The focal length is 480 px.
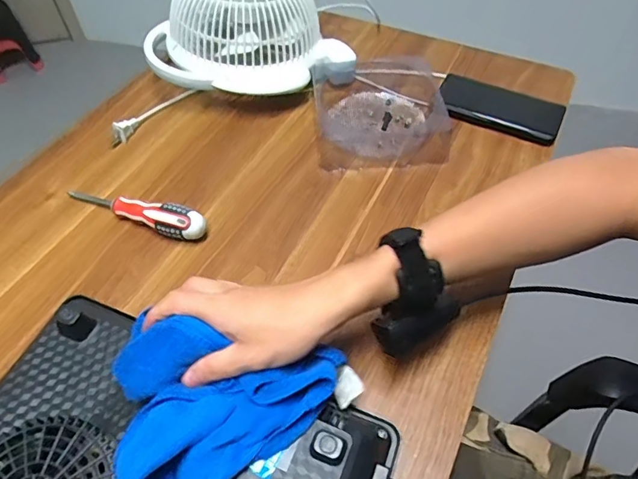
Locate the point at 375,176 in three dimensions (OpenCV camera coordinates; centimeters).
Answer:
(7.0, -7.9, 59.6)

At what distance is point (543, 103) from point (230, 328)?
561 millimetres

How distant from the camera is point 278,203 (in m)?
0.566

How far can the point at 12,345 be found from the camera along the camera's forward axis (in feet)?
1.531

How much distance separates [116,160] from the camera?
628 mm

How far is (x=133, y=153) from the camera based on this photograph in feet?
2.087

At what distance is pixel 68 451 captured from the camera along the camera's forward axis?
1.166 feet

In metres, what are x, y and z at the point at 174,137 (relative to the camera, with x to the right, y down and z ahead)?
(-0.200, -0.142, 0.662)

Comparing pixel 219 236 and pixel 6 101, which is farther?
pixel 6 101

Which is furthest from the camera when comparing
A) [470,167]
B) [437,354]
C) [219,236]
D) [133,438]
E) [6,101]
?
[6,101]

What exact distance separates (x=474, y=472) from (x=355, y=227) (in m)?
0.304

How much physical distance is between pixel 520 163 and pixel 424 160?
12.0 centimetres

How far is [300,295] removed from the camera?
347mm

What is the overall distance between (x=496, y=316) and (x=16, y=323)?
0.479m

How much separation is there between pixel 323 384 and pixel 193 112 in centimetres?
48.6

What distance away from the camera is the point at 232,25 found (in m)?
0.626

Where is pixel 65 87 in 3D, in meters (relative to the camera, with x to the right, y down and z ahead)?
(-1.189, -0.714, 2.239)

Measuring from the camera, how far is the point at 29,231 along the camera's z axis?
0.553 metres

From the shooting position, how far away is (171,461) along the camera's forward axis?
32.0cm

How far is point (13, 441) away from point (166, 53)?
538mm

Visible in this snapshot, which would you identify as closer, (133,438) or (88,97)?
(133,438)

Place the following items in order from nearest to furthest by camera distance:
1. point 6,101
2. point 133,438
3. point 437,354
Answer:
point 133,438 < point 437,354 < point 6,101

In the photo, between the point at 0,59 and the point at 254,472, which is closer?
the point at 254,472
